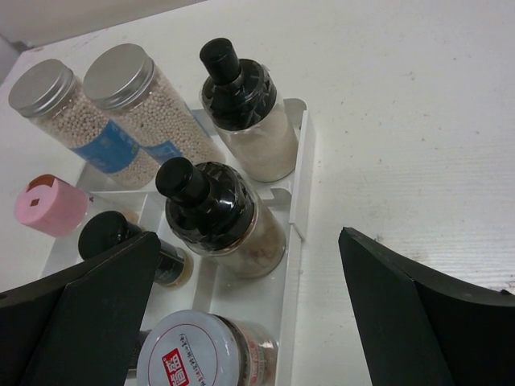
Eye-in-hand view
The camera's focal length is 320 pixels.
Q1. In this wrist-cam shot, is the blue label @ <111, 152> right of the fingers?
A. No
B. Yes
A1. A

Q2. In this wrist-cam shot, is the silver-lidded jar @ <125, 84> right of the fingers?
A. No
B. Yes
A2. A

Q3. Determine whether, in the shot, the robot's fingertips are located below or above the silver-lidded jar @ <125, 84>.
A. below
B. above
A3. A

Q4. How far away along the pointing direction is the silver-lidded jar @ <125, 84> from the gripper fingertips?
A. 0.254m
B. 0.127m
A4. B

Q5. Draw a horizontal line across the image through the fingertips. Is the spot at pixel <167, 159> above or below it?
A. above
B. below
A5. A

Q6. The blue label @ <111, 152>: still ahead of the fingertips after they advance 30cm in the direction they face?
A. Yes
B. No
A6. B

